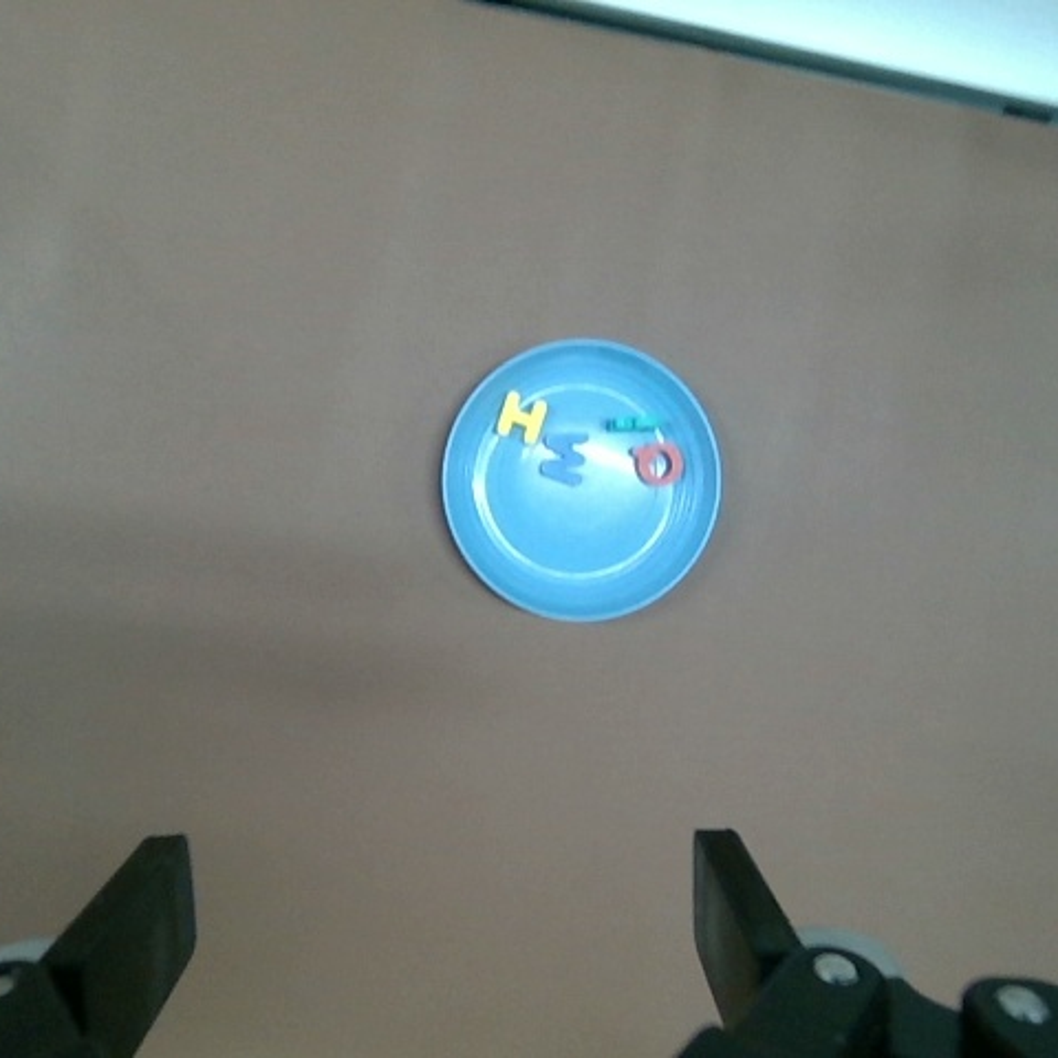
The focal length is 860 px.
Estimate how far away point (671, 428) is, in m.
0.615
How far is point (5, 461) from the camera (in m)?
0.603
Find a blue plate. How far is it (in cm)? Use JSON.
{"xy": [580, 463], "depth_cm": 61.7}
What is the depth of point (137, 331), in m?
0.603
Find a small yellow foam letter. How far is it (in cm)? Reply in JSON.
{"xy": [512, 417], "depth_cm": 60.6}
